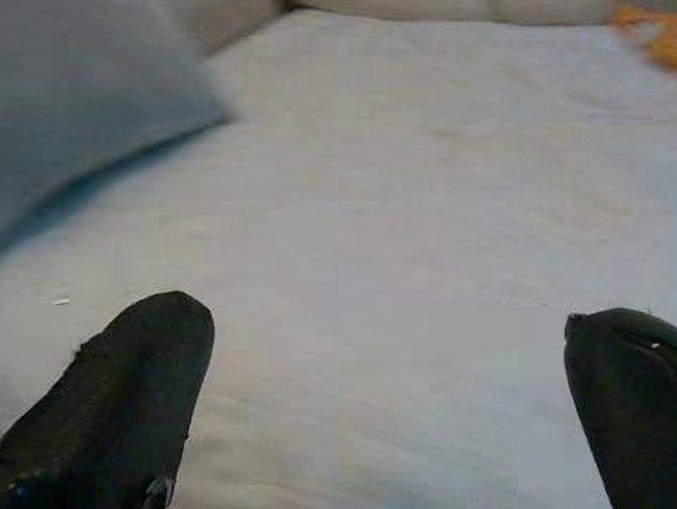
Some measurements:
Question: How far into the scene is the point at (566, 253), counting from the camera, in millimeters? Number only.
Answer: 467

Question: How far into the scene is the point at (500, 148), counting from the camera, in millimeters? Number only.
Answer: 646

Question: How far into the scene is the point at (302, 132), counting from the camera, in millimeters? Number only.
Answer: 671

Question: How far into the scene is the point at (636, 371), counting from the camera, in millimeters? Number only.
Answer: 79

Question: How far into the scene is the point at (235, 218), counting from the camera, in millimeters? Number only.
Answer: 501

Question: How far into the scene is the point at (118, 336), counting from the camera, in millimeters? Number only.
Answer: 81

